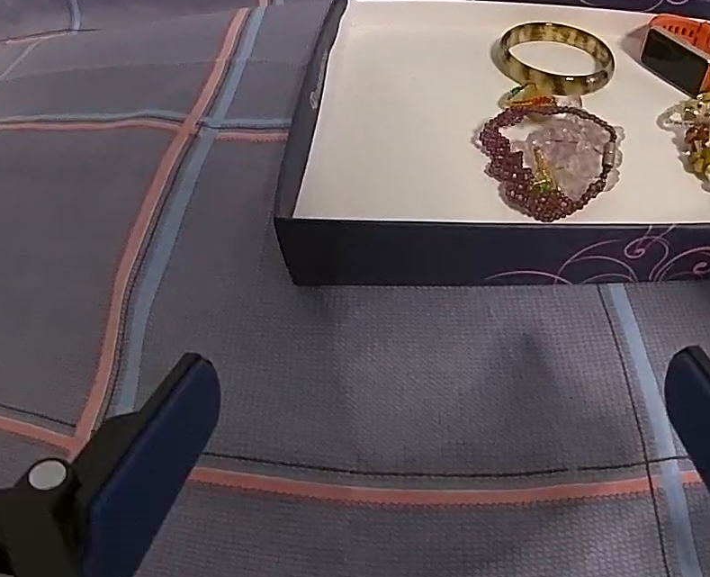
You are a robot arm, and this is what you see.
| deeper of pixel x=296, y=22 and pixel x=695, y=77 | pixel x=296, y=22 |
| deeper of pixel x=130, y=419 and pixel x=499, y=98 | pixel x=499, y=98 |
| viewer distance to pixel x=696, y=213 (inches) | 7 |
